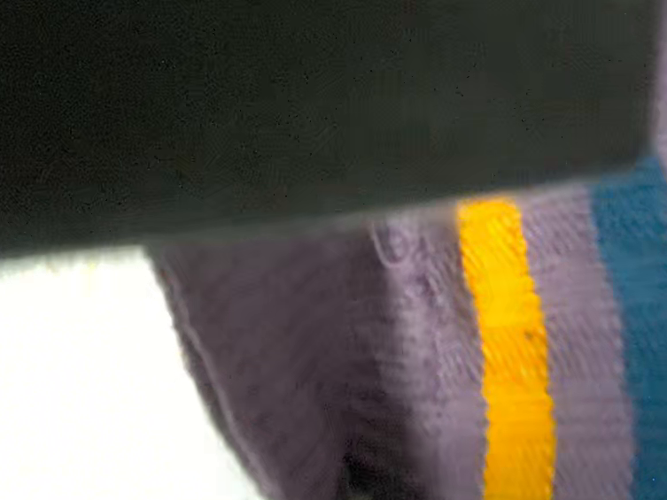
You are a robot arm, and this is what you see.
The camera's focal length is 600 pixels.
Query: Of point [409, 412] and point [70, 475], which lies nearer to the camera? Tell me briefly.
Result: Pretty sure it's point [409, 412].
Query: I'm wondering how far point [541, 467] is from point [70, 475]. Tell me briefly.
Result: It's about 9.5 centimetres.
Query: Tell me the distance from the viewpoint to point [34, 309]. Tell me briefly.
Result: Point [34, 309] sits about 12.8 centimetres away.
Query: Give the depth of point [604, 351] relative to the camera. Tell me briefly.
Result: About 8.0 centimetres from the camera.
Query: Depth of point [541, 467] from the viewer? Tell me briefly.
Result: Estimated at 8.6 centimetres.
